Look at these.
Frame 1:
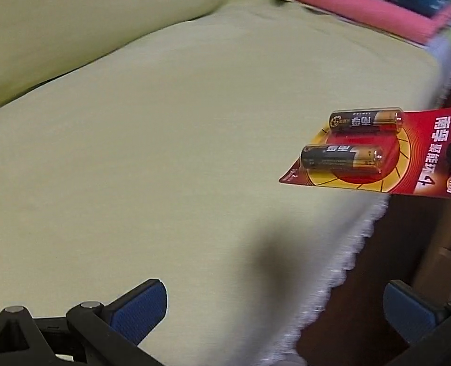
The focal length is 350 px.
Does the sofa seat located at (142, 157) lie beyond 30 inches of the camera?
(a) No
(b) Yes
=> (a) No
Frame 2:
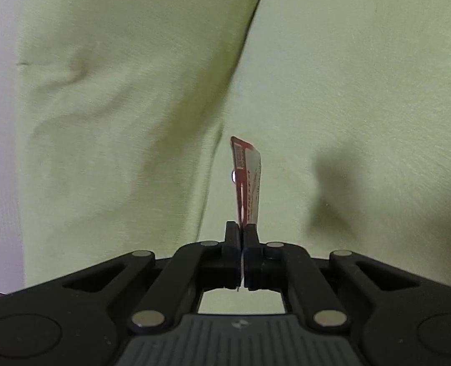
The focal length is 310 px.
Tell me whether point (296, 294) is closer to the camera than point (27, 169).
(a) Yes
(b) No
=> (a) Yes
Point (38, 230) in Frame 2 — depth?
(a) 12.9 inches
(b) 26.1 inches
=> (b) 26.1 inches
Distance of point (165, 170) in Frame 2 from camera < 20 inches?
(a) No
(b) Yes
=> (a) No
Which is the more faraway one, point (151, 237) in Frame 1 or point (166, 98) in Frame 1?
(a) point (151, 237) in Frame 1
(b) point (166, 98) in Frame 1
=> (b) point (166, 98) in Frame 1
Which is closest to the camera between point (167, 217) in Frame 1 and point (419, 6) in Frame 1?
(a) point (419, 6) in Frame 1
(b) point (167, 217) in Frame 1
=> (b) point (167, 217) in Frame 1
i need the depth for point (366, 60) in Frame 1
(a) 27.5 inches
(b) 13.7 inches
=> (a) 27.5 inches
